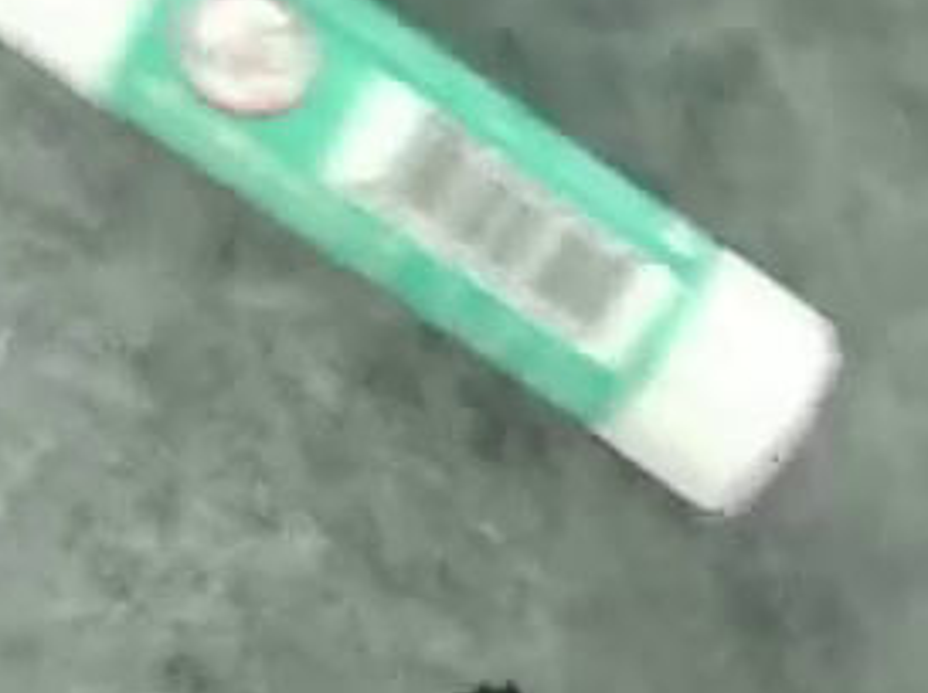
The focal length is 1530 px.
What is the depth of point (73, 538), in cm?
14.8
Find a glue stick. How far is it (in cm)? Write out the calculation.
Position in the image: (348, 157)
Opposite edges: (280, 217), (411, 30)
Span in the image = sqrt((411 - 280)^2 + (217 - 30)^2) = 228 px
Physical span ≈ 1.8 cm
Depth = focal length * physical span / span in the image = 1530 * 1.8 / 228 = 12.1 cm
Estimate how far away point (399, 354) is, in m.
0.14
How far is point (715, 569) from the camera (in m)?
0.15
